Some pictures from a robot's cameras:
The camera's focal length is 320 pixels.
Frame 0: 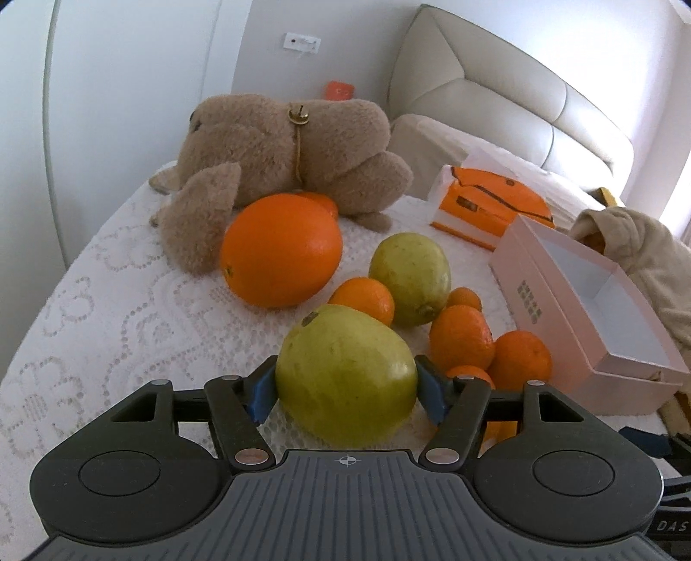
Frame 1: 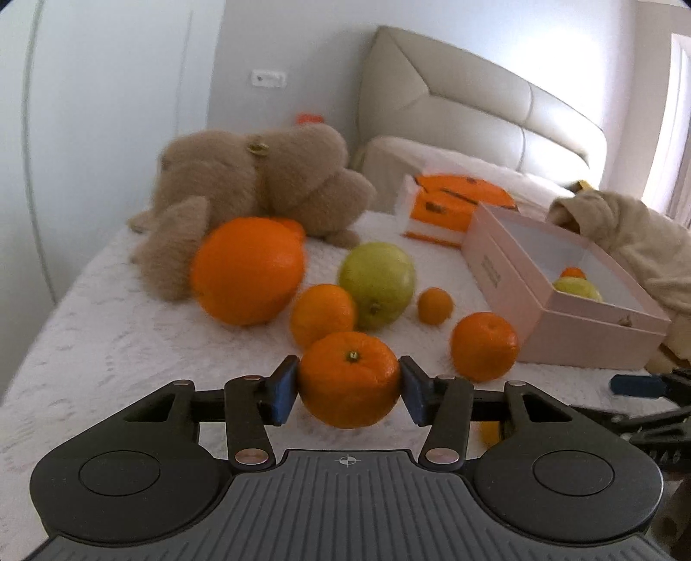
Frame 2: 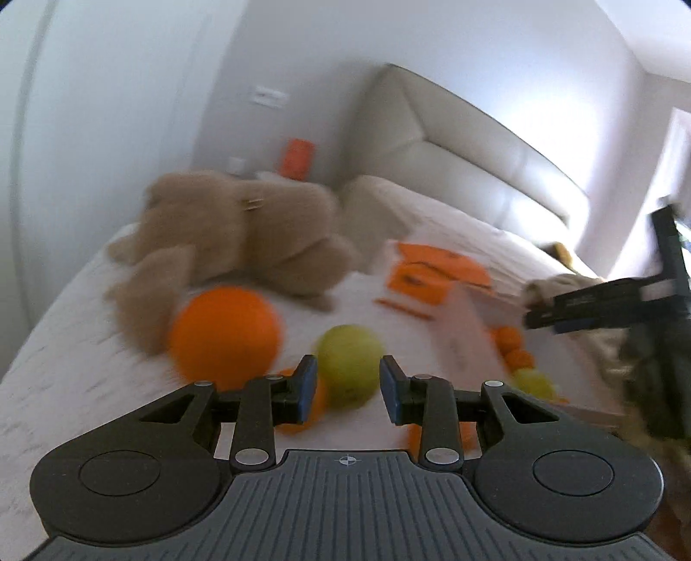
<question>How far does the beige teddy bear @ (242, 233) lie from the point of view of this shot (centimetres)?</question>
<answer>Roughly 27.4 cm.</answer>
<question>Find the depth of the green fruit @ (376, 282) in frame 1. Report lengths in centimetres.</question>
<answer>Roughly 21.3 cm.</answer>
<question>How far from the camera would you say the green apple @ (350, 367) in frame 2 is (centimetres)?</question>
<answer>Roughly 21.8 cm.</answer>
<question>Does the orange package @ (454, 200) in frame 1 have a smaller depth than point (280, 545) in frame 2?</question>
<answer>No.</answer>
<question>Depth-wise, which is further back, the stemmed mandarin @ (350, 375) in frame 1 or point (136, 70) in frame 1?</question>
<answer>Point (136, 70) in frame 1.</answer>
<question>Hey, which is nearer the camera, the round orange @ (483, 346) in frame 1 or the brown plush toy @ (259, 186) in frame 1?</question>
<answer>The round orange.</answer>
